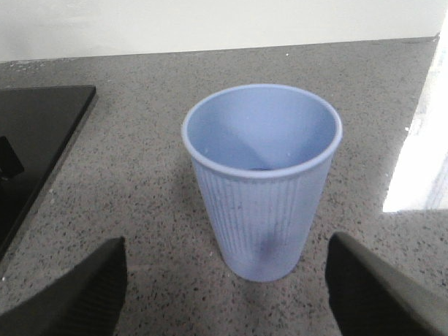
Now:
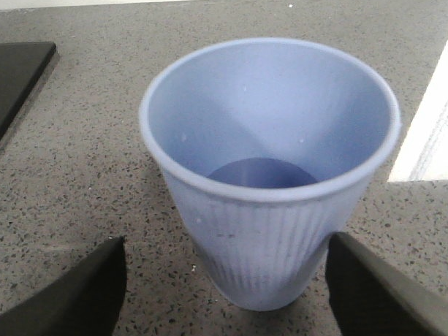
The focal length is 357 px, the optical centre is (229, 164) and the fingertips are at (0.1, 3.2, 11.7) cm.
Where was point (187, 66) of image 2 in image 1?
[209, 102]
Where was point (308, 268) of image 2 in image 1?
[292, 238]
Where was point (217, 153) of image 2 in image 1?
[228, 163]
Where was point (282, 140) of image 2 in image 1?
[275, 154]
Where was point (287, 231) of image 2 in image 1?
[274, 202]
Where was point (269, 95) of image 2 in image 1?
[264, 122]
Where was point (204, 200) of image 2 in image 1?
[222, 181]
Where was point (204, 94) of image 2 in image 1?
[221, 121]
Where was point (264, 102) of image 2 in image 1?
[261, 127]
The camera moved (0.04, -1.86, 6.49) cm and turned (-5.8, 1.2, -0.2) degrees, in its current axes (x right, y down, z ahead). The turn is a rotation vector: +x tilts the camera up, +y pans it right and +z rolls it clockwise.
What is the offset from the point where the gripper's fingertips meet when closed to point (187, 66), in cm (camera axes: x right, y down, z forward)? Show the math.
In image 1: (209, 102)
Lens distortion: small
Without the rotation = (209, 102) rotated by (5.8, -1.2, 0.2) degrees = (201, 64)
Disparity in x = 201 − 187 = 14 px
Pixels from centre = 201 − 229 = -28 px
Depth = (focal length × move right − pixels from centre × move ahead) / disparity = (357 × 0.04 − (-28) × 6.49) / 14 = (14.28 − (-181.72)) / 14 = 196 / 14 = 14.0 cm
Right of the camera = (x − centre x) × depth / focal length = (187 − 229) × 14.0 / 357 = -1.6 cm
Down from the camera = (y − centre y) × depth / focal length = (66 − 164) × 14.0 / 357 = -3.8 cm
Offset = (right, down, depth) − fingertips = (-1.6, -3.8, 14.0) − (0.1, 3.2, 11.7) = (-1.7, -7.0, 2.3) cm
Would closing now pinch that exact spot? no
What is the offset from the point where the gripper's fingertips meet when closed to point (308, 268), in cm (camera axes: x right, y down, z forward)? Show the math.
In image 1: (292, 238)
Lens distortion: small
Without the rotation = (292, 238) rotated by (5.8, -1.2, 0.2) degrees = (283, 201)
Disparity in y = 201 − 268 = -67 px
Pixels from centre = 201 − 164 = 37 px
Depth = (focal length × move down − pixels from centre × move ahead) / disparity = (357 × (-1.86) − 37 × 6.49) / (-67) = (-664.02 − 240.13) / (-67) = -904.15 / (-67) = 13.5 cm
Right of the camera = (x − centre x) × depth / focal length = (308 − 229) × 13.5 / 357 = 3.0 cm
Down from the camera = (y − centre y) × depth / focal length = (268 − 164) × 13.5 / 357 = 3.9 cm
Offset = (right, down, depth) − fingertips = (3.0, 3.9, 13.5) − (0.1, 3.2, 11.7) = (2.9, 0.7, 1.8) cm
Would closing now pinch that exact spot? maybe
